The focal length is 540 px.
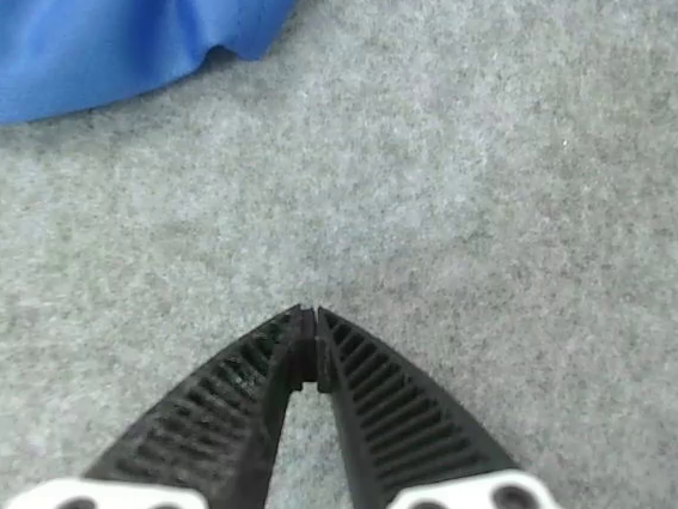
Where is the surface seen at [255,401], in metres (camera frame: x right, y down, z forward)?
(-0.015, 0.027, 0.099)

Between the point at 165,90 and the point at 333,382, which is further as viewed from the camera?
the point at 165,90

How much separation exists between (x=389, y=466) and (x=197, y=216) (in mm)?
82

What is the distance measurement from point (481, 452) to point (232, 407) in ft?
0.141

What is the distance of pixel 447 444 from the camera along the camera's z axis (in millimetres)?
89

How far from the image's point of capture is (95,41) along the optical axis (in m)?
0.126

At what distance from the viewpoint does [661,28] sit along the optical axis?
0.484 feet

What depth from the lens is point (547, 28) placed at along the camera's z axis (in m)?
0.146

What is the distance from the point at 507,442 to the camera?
138 mm

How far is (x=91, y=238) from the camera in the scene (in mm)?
139

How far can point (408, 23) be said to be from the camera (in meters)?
0.145

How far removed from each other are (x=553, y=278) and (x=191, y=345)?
0.094 metres

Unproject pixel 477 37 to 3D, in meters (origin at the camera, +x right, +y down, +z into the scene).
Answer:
(0.037, -0.058, 0.145)

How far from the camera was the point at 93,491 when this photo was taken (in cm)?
7.5

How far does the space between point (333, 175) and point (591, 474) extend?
0.101 m

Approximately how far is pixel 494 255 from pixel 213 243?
0.073m

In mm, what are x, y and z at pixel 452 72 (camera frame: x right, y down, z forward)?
(30, -48, 144)

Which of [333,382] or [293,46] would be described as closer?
[333,382]

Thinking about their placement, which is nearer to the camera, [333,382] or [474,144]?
[333,382]

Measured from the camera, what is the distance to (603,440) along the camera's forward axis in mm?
139

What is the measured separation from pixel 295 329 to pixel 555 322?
69mm
